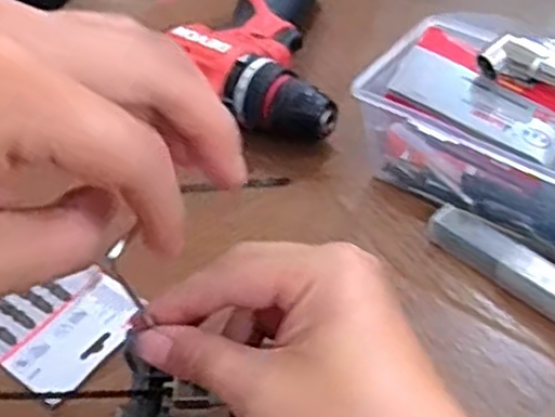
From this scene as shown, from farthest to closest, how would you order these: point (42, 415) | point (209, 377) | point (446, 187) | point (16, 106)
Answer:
point (446, 187), point (42, 415), point (209, 377), point (16, 106)

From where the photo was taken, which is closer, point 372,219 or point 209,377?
point 209,377

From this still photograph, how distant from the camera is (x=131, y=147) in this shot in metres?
0.229

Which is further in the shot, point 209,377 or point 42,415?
point 42,415

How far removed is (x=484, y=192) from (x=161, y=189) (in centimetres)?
26.1

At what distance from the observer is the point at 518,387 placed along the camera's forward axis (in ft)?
1.259

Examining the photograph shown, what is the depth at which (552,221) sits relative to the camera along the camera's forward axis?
426 mm

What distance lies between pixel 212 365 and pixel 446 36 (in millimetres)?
291

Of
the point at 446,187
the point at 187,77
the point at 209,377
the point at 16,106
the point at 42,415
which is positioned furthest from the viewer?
the point at 446,187

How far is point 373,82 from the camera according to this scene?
0.481 metres

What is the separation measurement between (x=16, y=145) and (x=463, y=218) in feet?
0.992

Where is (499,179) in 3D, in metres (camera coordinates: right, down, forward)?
(0.132, -0.018, 0.436)

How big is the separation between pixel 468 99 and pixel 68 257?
11.80 inches

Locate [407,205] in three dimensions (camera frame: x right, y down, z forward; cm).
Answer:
(8.6, -0.2, 49.2)

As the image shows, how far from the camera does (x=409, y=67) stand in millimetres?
486

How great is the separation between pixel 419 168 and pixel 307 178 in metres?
0.082

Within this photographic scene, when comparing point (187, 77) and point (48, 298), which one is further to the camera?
point (48, 298)

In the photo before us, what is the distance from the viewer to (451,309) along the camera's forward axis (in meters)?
0.424

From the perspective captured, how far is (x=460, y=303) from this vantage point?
16.73 inches

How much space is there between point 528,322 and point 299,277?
0.629 ft

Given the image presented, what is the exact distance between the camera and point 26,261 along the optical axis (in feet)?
0.751

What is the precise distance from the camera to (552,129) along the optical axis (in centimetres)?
43.3

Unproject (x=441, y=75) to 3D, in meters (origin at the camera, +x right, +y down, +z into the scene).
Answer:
(0.106, -0.085, 0.478)
